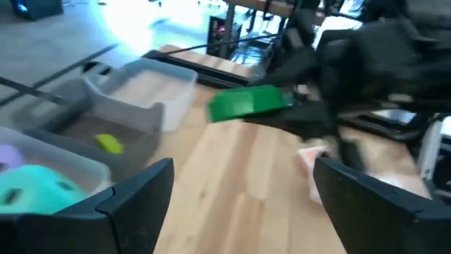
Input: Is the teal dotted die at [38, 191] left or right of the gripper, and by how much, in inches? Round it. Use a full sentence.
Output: To line the gripper up with the teal dotted die at [38, 191], it needs to move 8in left.
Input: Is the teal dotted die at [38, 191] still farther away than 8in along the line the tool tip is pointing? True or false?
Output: false
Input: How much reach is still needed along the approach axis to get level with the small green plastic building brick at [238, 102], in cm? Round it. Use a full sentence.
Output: The forward offset of the small green plastic building brick at [238, 102] from the gripper's fingertips along the gripper's pointing direction is 10cm.
